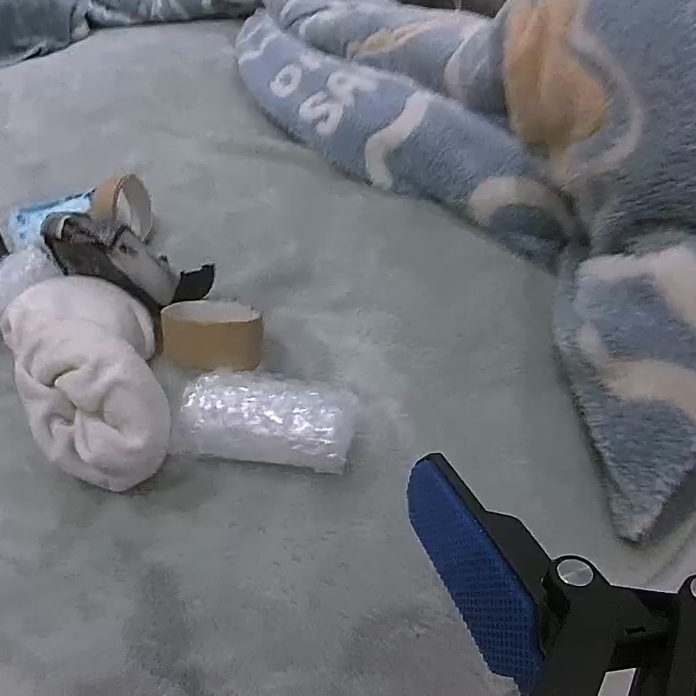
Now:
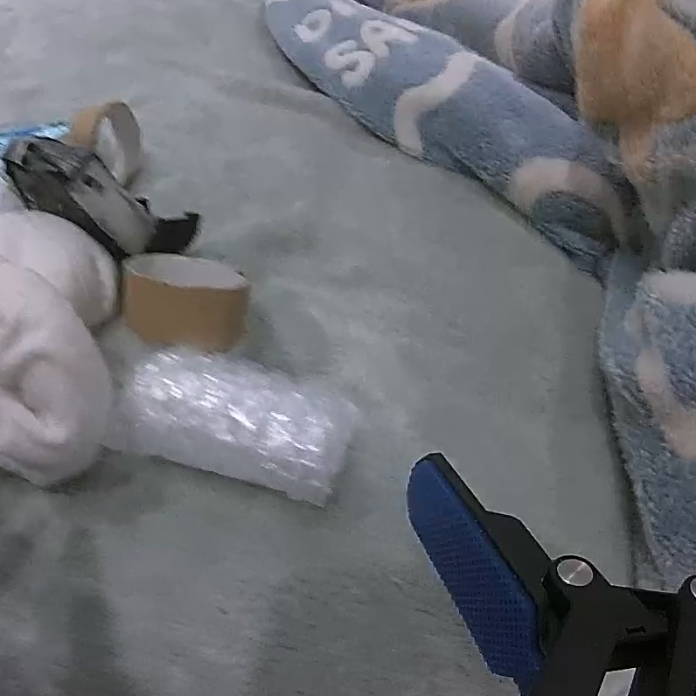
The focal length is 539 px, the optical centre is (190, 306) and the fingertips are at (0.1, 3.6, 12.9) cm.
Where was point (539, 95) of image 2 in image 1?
[486, 122]
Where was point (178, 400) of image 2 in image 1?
[221, 409]
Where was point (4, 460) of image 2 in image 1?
[90, 472]
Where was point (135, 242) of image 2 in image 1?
[165, 293]
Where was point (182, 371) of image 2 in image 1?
[221, 386]
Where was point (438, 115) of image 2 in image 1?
[402, 152]
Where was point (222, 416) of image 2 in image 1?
[257, 415]
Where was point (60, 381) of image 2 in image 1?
[135, 402]
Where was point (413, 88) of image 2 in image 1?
[378, 131]
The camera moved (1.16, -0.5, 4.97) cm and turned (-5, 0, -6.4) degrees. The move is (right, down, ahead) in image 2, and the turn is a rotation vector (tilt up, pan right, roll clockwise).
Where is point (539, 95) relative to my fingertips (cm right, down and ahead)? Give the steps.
In image 1: (486, 122)
Lens distortion: too large to triangulate
Depth: about 23.3 cm
Right of the camera: about 19.2 cm
Down from the camera: about -11.6 cm
From the fingertips = (right, down, depth) - fingertips = (19.2, -11.6, 23.3) - (0.1, 3.6, 12.9) = (19.1, -15.2, 10.4) cm
Between the fingers? no
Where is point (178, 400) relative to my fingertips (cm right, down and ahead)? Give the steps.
In image 1: (221, 409)
Lens distortion: small
With the camera's turn undone = (221, 409) rotated by (5, 0, 6.4) degrees = (212, 364)
Shift in y = 364 - 400 = -36 px
Pixels from centre = 364 - 306 = 58 px
Depth = (focal length * move down - pixels from centre * move ahead) / shift = (539 * (-0.5) - 58 * 4.97) / (-36) = (-269.5 - 288.26) / (-36) = -557.76 / (-36) = 15.5 cm
Right of the camera = (x - centre x) * depth / focal length = (178 - 190) * 15.5 / 539 = -0.3 cm
Down from the camera = (y - centre y) * depth / focal length = (400 - 306) * 15.5 / 539 = 2.7 cm
From the fingertips = (right, down, depth) - fingertips = (-0.3, 2.7, 15.5) - (0.1, 3.6, 12.9) = (-0.4, -0.9, 2.6) cm
Between the fingers? no
